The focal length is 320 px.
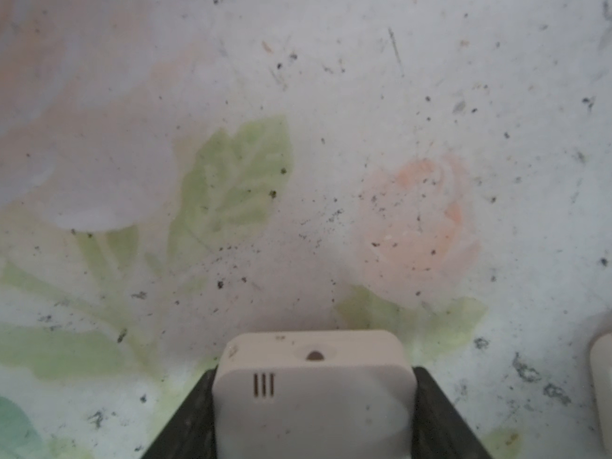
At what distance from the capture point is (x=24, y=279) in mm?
105

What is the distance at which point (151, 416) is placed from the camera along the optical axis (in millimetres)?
117

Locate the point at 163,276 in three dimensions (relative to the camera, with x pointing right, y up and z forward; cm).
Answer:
(-4.6, -1.4, 10.6)

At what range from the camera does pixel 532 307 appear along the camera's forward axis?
0.375 ft

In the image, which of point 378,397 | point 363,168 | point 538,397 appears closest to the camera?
point 378,397

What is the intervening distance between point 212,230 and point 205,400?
0.148ft

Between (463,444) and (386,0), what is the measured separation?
10.9 cm

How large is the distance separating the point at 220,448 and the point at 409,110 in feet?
0.34

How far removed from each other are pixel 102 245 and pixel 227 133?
0.05 meters

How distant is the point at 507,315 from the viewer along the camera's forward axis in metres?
0.12

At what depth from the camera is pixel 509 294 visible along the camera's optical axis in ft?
0.37

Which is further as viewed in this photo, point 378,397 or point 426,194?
point 426,194

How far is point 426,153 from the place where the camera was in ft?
0.33

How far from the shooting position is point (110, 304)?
10.8 centimetres

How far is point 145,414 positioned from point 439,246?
116 millimetres

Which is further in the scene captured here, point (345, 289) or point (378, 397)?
point (345, 289)

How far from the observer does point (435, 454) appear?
0.08m

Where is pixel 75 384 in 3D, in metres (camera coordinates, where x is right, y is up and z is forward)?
(-0.078, -0.048, 0.113)

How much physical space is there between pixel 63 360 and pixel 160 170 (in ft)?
0.23

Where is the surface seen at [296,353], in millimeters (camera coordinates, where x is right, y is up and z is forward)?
(-2, -29, 84)

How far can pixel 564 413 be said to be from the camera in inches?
4.93

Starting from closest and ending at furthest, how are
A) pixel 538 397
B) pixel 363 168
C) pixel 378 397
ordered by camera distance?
pixel 378 397 < pixel 363 168 < pixel 538 397
